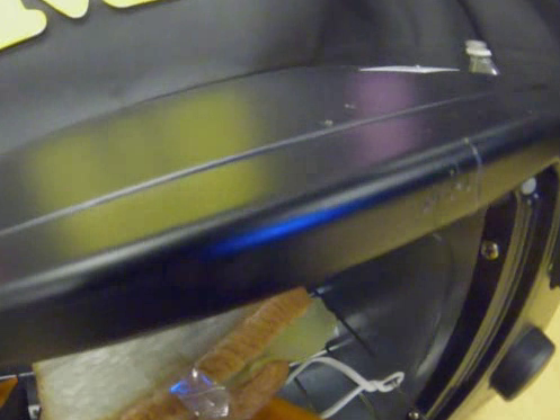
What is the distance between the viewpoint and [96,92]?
419 millimetres

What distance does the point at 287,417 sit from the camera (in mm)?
107

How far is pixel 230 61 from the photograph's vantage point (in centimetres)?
48.8

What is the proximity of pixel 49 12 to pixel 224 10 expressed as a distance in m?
0.251

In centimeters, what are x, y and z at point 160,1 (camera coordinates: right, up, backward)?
(-12.7, 35.1, -43.9)

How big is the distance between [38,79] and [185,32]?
0.217 meters

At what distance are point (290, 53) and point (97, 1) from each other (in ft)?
0.954

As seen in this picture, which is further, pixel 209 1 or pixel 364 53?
pixel 364 53

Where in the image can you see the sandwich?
[142,411]

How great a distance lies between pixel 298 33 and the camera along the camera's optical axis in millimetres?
527

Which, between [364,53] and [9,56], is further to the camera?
[364,53]

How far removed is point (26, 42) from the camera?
0.368 meters

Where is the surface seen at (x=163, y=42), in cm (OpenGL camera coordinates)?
(-13.2, 27.0, -44.8)

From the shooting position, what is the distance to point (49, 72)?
0.389m

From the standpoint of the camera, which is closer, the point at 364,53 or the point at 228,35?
the point at 228,35

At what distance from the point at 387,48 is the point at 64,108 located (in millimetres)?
574

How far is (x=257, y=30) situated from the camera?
0.499 meters

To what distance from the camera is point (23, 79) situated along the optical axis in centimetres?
37.5
